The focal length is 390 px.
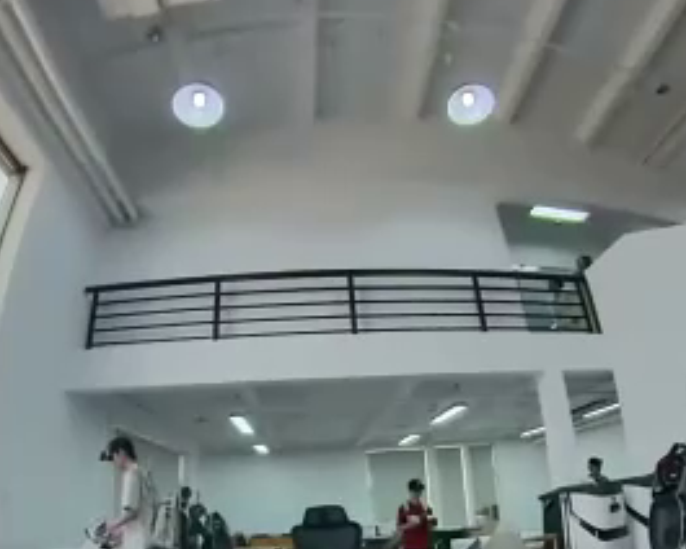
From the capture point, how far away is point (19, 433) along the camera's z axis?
2600 millimetres

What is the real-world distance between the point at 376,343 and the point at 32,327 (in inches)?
133.50

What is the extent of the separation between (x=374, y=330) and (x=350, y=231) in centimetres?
130.7

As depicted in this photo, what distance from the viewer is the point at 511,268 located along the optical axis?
4.822m

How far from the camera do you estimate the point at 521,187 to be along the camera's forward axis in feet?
17.940

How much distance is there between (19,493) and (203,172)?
4.303 m

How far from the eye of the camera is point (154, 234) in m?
4.704

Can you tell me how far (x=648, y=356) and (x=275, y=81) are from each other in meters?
5.219

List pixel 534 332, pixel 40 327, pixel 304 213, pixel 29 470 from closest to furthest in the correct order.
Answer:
pixel 29 470 < pixel 40 327 < pixel 534 332 < pixel 304 213

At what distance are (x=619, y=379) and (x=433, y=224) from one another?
9.307 ft

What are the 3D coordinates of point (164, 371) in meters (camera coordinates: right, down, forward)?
(-1.810, 0.904, 3.640)

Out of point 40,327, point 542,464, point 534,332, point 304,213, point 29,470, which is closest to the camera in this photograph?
point 29,470

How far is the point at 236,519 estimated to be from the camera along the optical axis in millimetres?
5709

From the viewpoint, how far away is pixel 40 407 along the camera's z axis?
9.689 feet

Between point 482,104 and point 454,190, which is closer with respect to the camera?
point 482,104

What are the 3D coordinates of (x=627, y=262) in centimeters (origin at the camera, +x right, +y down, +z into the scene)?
(306.9, -30.1, 392.1)

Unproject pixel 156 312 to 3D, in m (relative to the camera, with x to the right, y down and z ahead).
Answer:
(-2.066, 0.335, 4.127)

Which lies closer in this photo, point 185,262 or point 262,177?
point 185,262

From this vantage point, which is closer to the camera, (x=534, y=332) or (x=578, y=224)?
(x=534, y=332)

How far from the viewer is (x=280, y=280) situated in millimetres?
4444

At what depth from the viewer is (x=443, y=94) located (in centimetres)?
552.2

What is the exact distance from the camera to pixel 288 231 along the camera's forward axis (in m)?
4.803

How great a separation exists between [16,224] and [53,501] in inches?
107.98
